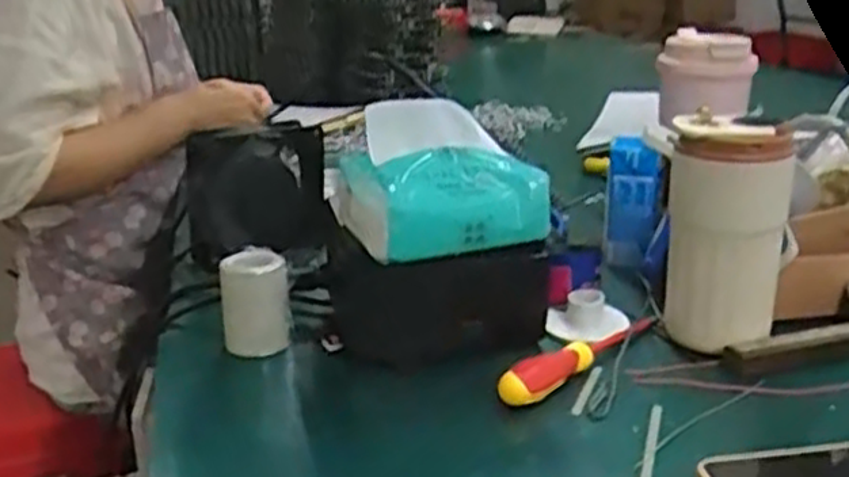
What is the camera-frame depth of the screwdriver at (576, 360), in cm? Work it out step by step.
Edges: (499, 397), (657, 317)
True size parallel to the image plane ≈ 12.1 cm
Size in the image = √((657 - 499)² + (397 - 317)²) = 177 px
Focal length ≈ 910 px
Distance = focal length × true size / size in the image = 910 × 12.1 / 177 = 62.2 cm
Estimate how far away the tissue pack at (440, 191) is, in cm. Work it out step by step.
Edges: (329, 201), (550, 201)
True size parallel to the image plane ≈ 14.4 cm
Size in the image = 550 - 329 = 221 px
Distance = focal length × true size / size in the image = 910 × 14.4 / 221 = 59.3 cm
